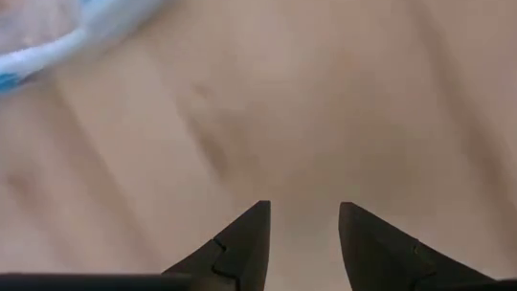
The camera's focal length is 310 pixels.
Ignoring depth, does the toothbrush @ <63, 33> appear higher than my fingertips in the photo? yes
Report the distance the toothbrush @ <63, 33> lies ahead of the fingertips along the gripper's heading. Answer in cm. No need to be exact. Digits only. 4
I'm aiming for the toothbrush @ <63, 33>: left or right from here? left
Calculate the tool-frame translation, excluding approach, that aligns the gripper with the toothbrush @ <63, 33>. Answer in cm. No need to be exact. left 10 / up 6
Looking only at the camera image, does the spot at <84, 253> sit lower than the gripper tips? yes
